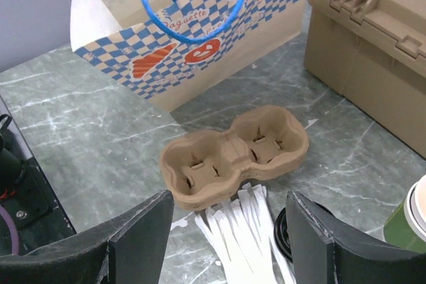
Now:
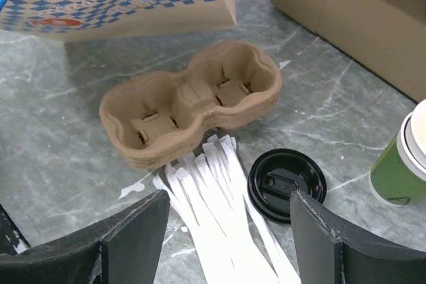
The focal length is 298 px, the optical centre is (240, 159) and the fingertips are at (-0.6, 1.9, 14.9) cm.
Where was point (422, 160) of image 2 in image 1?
[423, 225]
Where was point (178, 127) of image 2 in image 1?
[219, 176]
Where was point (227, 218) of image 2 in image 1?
[255, 257]
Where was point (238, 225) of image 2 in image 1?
[264, 264]
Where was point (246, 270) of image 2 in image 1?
out of view
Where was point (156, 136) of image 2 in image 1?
[201, 184]
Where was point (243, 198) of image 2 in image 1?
[269, 241]
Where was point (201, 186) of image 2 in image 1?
[235, 227]
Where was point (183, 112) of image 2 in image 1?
[224, 165]
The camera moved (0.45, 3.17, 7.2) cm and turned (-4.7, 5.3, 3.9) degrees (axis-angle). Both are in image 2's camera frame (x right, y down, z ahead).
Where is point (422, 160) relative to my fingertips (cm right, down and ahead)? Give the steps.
In image 1: (423, 225)
Lens distortion: small
Corrected for the turn = (423, 225) rotated by (4.7, -5.3, -3.9) degrees = (388, 186)
Disparity in x = 388 - 422 = -34 px
Pixels from centre = 388 - 240 = 148 px
Depth = (focal length * move right - pixels from centre * move ahead) / disparity = (298 * 0.45 - 148 * 7.2) / (-34) = (134.1 - 1065.6) / (-34) = -931.5 / (-34) = 27.4 cm
Right of the camera = (x - centre x) * depth / focal length = (422 - 240) * 27.4 / 298 = 16.7 cm
Down from the camera = (y - centre y) * depth / focal length = (160 - 159) * 27.4 / 298 = 0.1 cm
From the fingertips = (right, down, depth) - fingertips = (16.7, 0.1, 27.4) - (-0.6, 1.9, 14.9) = (17.3, -1.8, 12.5) cm
Is that point where the fingertips would close? no
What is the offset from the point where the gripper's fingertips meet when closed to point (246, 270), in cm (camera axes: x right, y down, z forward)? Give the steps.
In image 1: out of view, so can't triangulate
Depth by eye ≈ 32.5 cm
Right of the camera = (x - centre x) * depth / focal length = (246 - 240) * 32.5 / 298 = 0.7 cm
Down from the camera = (y - centre y) * depth / focal length = (270 - 159) * 32.5 / 298 = 12.1 cm
From the fingertips = (right, down, depth) - fingertips = (0.7, 12.1, 32.5) - (-0.6, 1.9, 14.9) = (1.3, 10.2, 17.6) cm
Is that point where the fingertips would close? no
